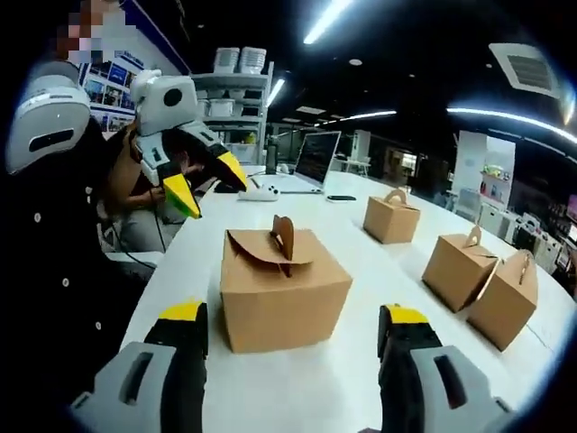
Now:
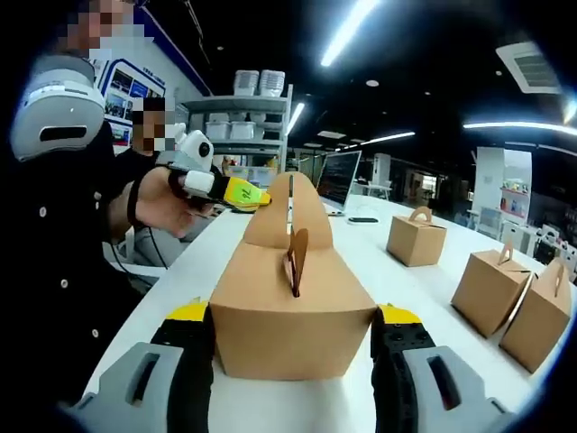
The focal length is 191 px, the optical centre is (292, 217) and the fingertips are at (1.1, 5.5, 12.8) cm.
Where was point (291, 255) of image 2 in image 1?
[277, 238]
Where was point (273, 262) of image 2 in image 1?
[263, 244]
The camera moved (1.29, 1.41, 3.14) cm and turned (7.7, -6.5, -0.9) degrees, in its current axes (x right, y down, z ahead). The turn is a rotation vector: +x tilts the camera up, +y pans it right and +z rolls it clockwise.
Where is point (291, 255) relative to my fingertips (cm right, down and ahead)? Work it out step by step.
Match in image 1: (277, 238)
Lens distortion: small
Corrected for the turn = (277, 238) rotated by (-7.7, 6.5, 0.9) degrees = (298, 264)
Disparity in y = 264 - 255 = 9 px, too small to triangulate
Depth: about 13.8 cm
Right of the camera = (x - centre x) * depth / focal length = (291 - 292) * 13.8 / 191 = -0.1 cm
Down from the camera = (y - centre y) * depth / focal length = (255 - 217) * 13.8 / 191 = 2.7 cm
From the fingertips = (right, down, depth) - fingertips = (-0.1, 2.7, 13.8) - (1.1, 5.5, 12.8) = (-1.2, -2.8, 1.0) cm
Would the fingertips close on that exact spot? no
